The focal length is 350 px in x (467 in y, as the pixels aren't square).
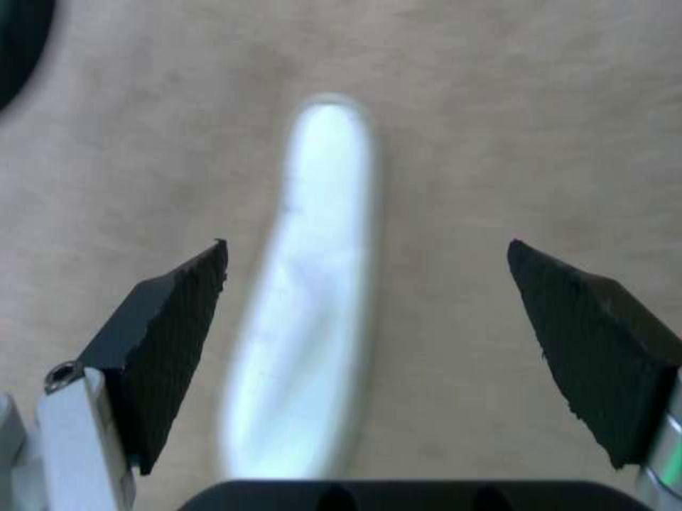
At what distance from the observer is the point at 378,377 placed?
0.261 metres

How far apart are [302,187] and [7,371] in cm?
34.3

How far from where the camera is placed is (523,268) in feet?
0.374

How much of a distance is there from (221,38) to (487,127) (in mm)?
288

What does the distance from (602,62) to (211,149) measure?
352mm

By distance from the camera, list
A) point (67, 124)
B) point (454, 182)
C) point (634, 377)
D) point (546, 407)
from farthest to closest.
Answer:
point (67, 124), point (454, 182), point (546, 407), point (634, 377)

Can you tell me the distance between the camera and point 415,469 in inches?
9.53

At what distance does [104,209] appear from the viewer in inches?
14.26

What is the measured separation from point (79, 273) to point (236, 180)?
18.5 centimetres

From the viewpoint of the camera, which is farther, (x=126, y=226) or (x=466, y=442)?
(x=126, y=226)

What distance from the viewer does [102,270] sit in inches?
13.60

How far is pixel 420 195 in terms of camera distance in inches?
11.16

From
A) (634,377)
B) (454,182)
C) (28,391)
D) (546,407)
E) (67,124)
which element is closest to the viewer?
(634,377)

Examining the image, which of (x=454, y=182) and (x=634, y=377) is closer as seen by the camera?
(x=634, y=377)

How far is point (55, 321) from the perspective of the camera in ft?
1.135

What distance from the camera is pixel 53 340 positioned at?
1.122ft

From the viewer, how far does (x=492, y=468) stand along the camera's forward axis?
9.09 inches

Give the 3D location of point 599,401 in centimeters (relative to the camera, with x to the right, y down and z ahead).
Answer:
(6.4, 2.7, 8.3)

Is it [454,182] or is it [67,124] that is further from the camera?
[67,124]

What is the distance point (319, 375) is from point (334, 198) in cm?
10.7

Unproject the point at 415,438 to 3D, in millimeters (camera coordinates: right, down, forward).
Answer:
(53, 99, 246)

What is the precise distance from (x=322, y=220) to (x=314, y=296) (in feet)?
0.153

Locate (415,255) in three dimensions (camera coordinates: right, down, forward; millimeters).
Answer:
(60, 0, 274)
